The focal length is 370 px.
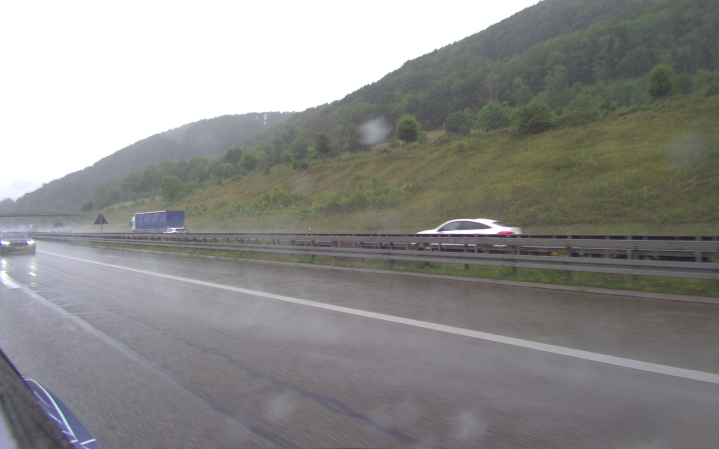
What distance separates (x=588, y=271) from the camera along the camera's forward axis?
27.7ft

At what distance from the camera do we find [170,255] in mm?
23125

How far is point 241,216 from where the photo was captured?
226 feet

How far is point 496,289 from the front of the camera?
1002cm

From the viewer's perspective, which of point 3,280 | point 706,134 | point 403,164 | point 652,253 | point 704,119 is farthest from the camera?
point 403,164

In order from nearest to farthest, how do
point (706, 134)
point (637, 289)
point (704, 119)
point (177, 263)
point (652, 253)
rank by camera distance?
point (637, 289)
point (652, 253)
point (177, 263)
point (706, 134)
point (704, 119)

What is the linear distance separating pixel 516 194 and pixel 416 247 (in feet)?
86.6

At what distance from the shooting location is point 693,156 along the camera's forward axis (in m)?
31.7

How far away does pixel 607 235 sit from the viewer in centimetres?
978

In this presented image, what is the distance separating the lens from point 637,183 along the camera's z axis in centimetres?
3068

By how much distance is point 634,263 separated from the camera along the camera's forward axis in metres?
7.88

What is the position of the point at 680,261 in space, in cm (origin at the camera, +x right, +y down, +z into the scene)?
(642, 73, 734)

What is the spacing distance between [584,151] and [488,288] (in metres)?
39.5

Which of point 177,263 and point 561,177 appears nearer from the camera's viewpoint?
point 177,263

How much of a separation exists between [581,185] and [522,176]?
23.4 ft

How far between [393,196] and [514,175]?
46.1 ft

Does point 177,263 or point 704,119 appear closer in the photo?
point 177,263

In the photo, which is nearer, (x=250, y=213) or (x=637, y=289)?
(x=637, y=289)

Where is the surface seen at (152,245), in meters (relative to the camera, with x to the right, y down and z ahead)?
(-13.94, 1.49, 25.90)

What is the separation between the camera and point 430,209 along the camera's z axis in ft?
135

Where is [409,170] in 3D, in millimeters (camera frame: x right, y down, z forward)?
(8840, -8106, 59185)

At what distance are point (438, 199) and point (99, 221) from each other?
3498 centimetres

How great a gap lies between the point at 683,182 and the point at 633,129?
56.4 feet
